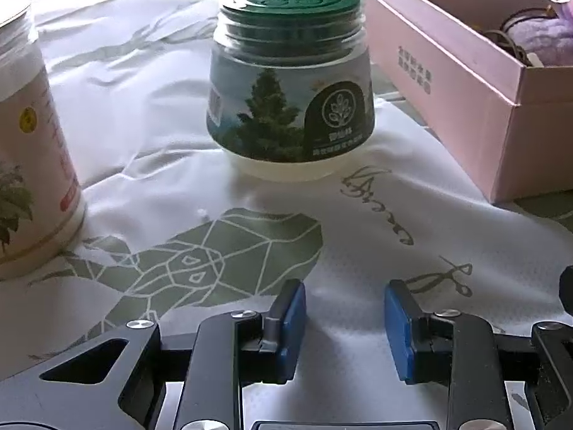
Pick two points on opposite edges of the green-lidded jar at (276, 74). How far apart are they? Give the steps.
Physical size ≈ 7.3 cm
Endpoints: (210, 74), (370, 74)
Size in the image = 370 - 210 = 160 px
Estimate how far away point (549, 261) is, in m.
0.178
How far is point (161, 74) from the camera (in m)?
0.311
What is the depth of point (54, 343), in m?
0.133
